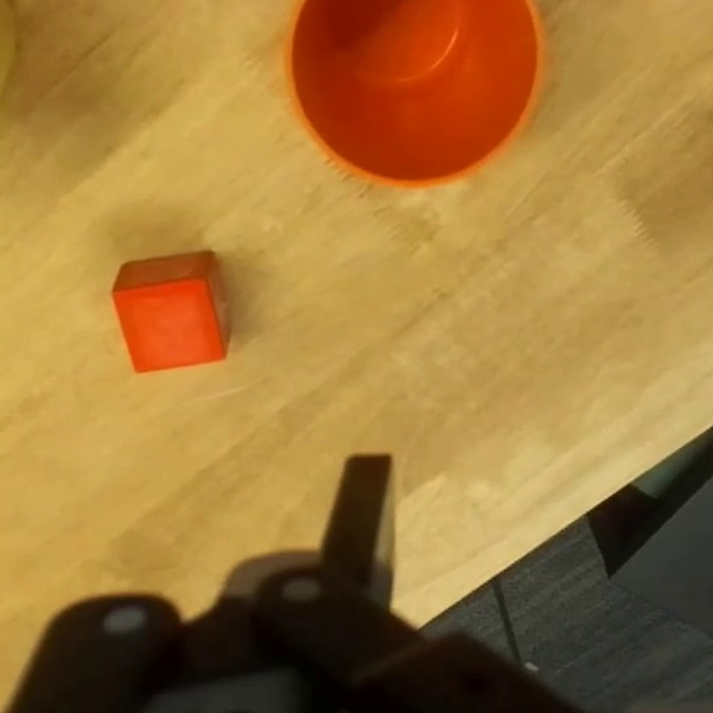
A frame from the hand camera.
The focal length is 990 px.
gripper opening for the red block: 4 centimeters
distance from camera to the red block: 38 centimeters
